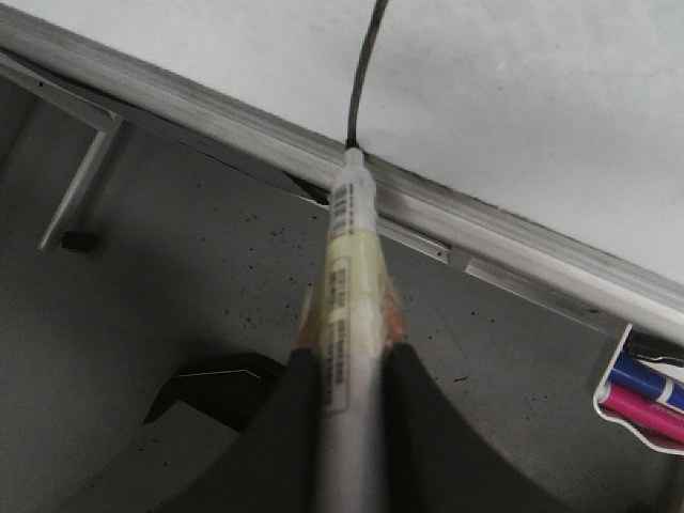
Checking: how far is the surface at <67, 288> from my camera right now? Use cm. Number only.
119.6
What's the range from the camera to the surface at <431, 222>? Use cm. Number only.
18.4
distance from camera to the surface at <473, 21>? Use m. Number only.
0.140
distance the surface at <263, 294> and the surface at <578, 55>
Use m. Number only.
1.010
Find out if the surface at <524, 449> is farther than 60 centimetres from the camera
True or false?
true
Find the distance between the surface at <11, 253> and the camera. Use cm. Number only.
122.5
